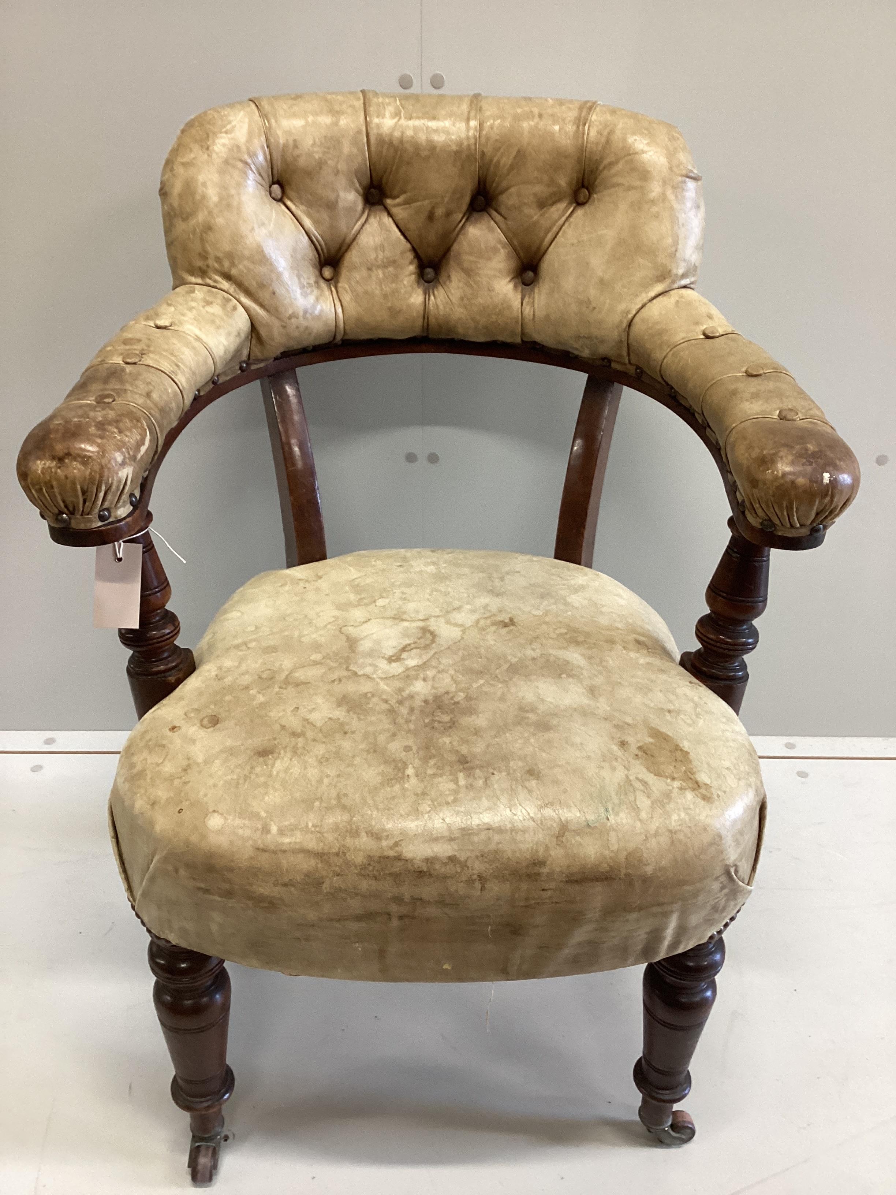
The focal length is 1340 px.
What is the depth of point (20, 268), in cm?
164.1
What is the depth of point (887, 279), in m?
1.664
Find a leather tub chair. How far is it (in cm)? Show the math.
Position in the image: (437, 661)
Endpoints: (429, 100), (437, 979)
Span in the image = sqrt((437 - 429)^2 + (979 - 100)^2) = 879 px
Physical span ≈ 77.8 cm
Distance from the camera = focal length * physical span / span in the image = 1340 * 77.8 / 879 = 118.6 cm
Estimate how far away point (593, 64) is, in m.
1.538
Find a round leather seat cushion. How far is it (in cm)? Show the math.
Position in the image: (440, 779)
Endpoints: (115, 779), (760, 779)
Span in the image = 760 - 115 = 645 px
Physical span ≈ 52.8 cm
Distance from the camera = focal length * physical span / span in the image = 1340 * 52.8 / 645 = 109.7 cm
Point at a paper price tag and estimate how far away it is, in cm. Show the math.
Position in the image: (117, 585)
Endpoints: (114, 625), (121, 544)
Span in the image = sqrt((121 - 114)^2 + (625 - 544)^2) = 81 px
Physical span ≈ 6.7 cm
Distance from the camera = focal length * physical span / span in the image = 1340 * 6.7 / 81 = 110.8 cm
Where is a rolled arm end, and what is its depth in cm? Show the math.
Position in the image: (748, 413)
Endpoints: (652, 301), (834, 519)
Span in the image = sqrt((834 - 652)^2 + (519 - 301)^2) = 284 px
Physical span ≈ 23.7 cm
Distance from the camera = focal length * physical span / span in the image = 1340 * 23.7 / 284 = 111.8 cm
